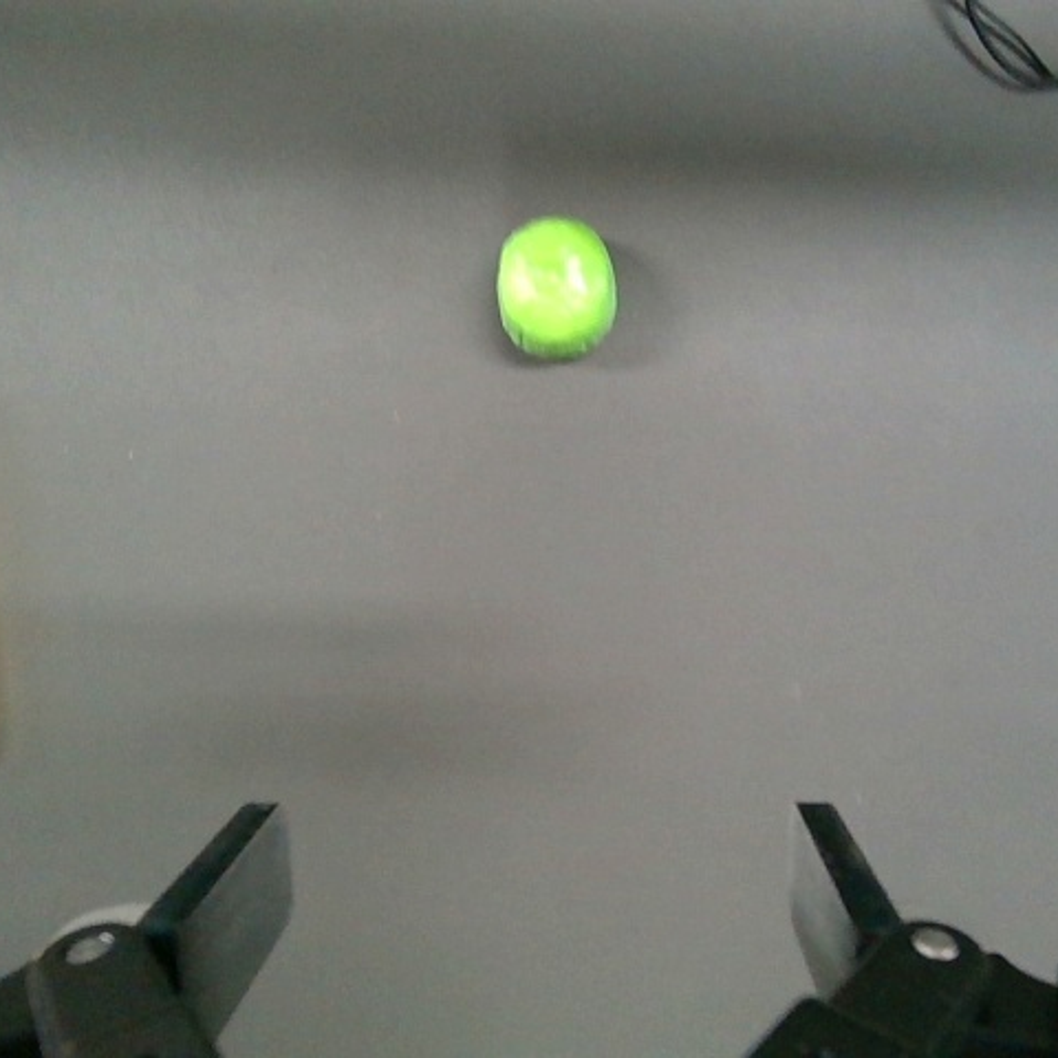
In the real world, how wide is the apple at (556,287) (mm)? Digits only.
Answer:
65
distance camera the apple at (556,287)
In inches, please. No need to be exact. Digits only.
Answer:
18
